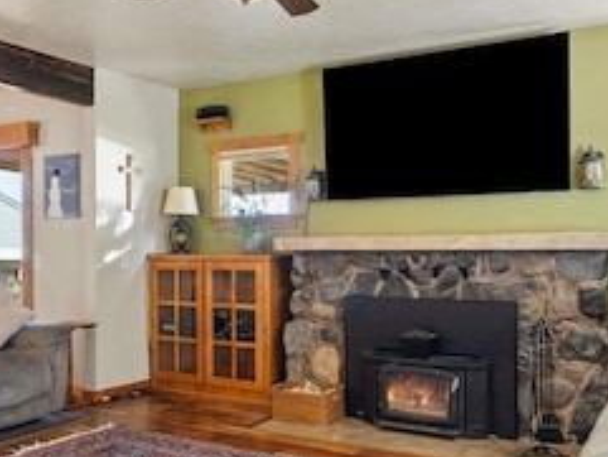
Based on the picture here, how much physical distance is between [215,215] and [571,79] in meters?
2.79

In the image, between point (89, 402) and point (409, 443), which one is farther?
point (89, 402)

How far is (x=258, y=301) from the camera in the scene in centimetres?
506

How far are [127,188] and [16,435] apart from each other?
80.7 inches

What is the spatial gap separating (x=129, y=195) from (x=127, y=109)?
648mm

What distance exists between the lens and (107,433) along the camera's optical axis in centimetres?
416

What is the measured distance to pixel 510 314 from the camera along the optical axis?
4282 mm

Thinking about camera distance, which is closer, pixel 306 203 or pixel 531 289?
pixel 531 289

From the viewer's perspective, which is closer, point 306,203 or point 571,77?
point 571,77

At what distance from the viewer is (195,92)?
231 inches

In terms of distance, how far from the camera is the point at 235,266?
5141 mm

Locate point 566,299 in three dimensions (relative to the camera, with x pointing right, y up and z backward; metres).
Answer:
(1.52, -0.42, -4.16)

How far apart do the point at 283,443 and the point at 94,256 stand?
212 cm

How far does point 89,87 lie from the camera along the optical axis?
17.1 ft

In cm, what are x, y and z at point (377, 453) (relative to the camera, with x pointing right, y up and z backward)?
(40, -123, -385)

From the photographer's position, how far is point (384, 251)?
4.66 metres

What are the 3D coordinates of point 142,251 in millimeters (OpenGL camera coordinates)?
(-1273, -187, -5590)

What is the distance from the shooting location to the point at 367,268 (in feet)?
15.7

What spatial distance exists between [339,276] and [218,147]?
61.8 inches

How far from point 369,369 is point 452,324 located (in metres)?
0.60

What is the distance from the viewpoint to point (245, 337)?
5.12 meters
